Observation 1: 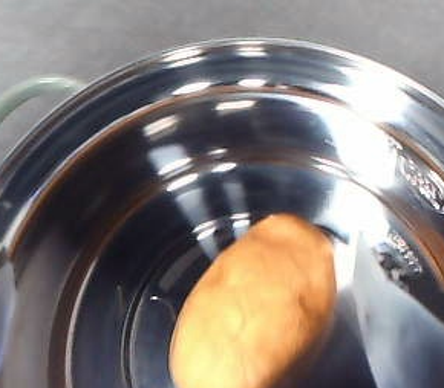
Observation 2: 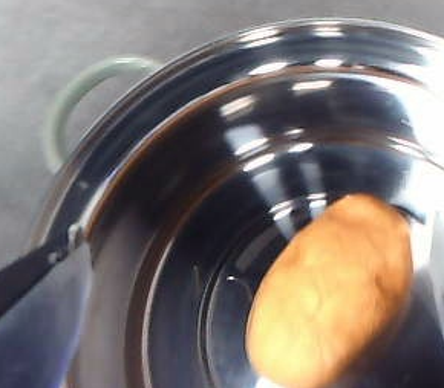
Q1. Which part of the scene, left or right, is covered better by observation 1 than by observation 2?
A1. Right.

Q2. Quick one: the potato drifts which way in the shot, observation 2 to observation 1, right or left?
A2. Left.

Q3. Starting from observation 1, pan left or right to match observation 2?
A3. Left.

